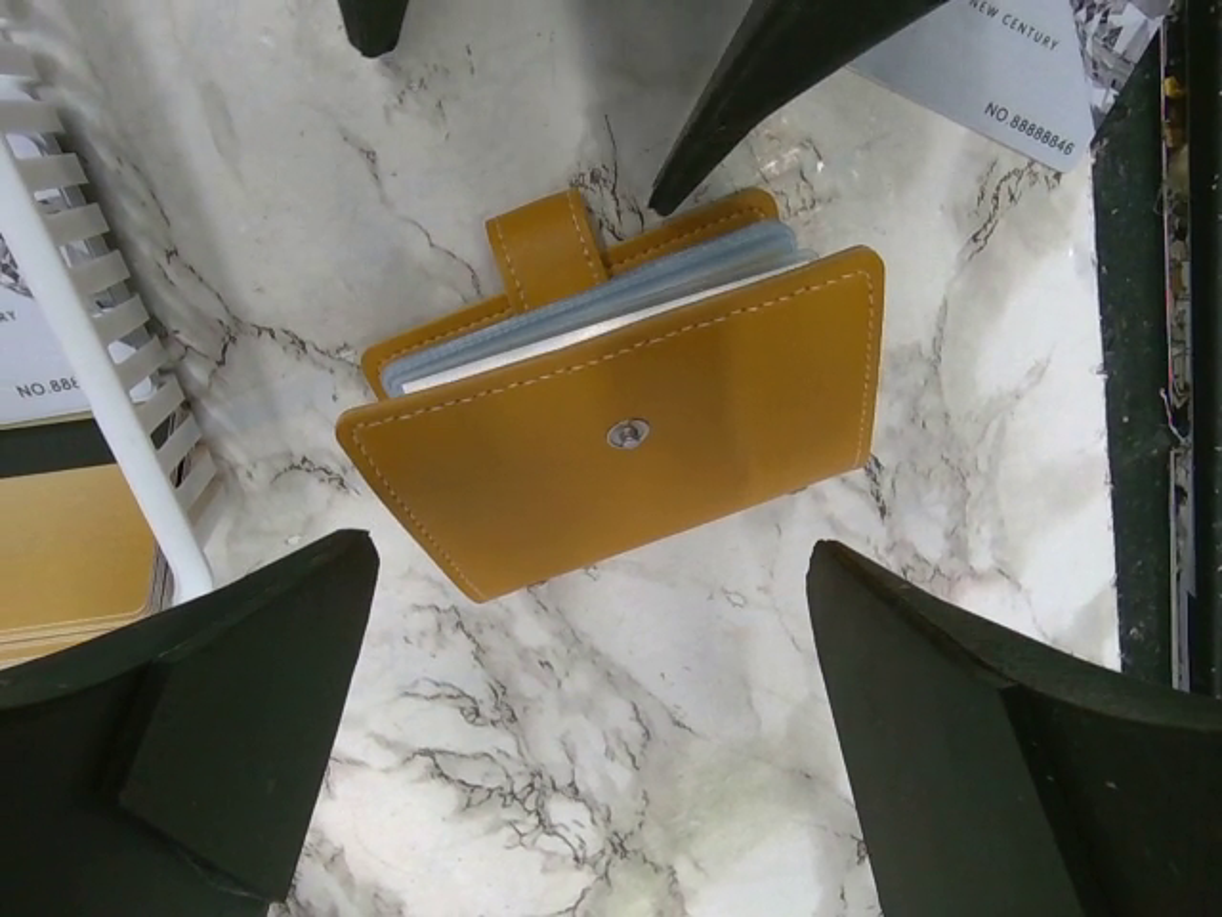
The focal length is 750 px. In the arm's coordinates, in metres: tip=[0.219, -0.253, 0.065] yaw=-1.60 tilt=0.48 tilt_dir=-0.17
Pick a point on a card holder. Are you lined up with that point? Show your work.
Card holder: pixel (527, 469)
Where the gripper would land: (582, 523)
Error right in the picture ≈ -0.011 m
Error up in the picture ≈ 0.018 m
Picture right, in the arm's axes = (cos(yaw), sin(yaw)) = (cos(-1.60), sin(-1.60)) = (-0.029, -1.000)
Picture up, in the arm's axes = (-sin(yaw), cos(yaw)) = (1.000, -0.029)
Move = error right * picture right + error up * picture up = -0.011 * (-0.029, -1.000) + 0.018 * (1.000, -0.029) = (0.018, 0.010) m
Goal = tip + move = (0.219, -0.253) + (0.018, 0.010) = (0.237, -0.243) m
Distance to move = sqrt(0.018^2 + 0.010^2) = 0.021 m
Lined up (within 0.02 m)? 0.021 >= 0.02, so no
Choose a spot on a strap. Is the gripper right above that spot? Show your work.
Strap: pixel (545, 247)
Where the gripper would land: (582, 523)
Error right in the picture ≈ -0.007 m
Error up in the picture ≈ 0.057 m
Picture right, in the arm's axes = (cos(yaw), sin(yaw)) = (cos(-1.60), sin(-1.60)) = (-0.029, -1.000)
Picture up, in the arm's axes = (-sin(yaw), cos(yaw)) = (1.000, -0.029)
Move = error right * picture right + error up * picture up = -0.007 * (-0.029, -1.000) + 0.057 * (1.000, -0.029) = (0.057, 0.005) m
Goal = tip + move = (0.219, -0.253) + (0.057, 0.005) = (0.276, -0.248) m
Distance to move = sqrt(0.057^2 + 0.005^2) = 0.057 m
Lined up (within 0.02 m)? 0.057 >= 0.02, so no
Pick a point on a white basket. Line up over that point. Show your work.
White basket: pixel (52, 276)
Where the gripper would land: (582, 523)
Error right in the picture ≈ -0.089 m
Error up in the picture ≈ 0.057 m
Picture right, in the arm's axes = (cos(yaw), sin(yaw)) = (cos(-1.60), sin(-1.60)) = (-0.029, -1.000)
Picture up, in the arm's axes = (-sin(yaw), cos(yaw)) = (1.000, -0.029)
Move = error right * picture right + error up * picture up = -0.089 * (-0.029, -1.000) + 0.057 * (1.000, -0.029) = (0.060, 0.087) m
Goal = tip + move = (0.219, -0.253) + (0.060, 0.087) = (0.279, -0.166) m
Distance to move = sqrt(0.060^2 + 0.087^2) = 0.106 m
Already lined up (within 0.02 m)? 0.106 >= 0.02, so no
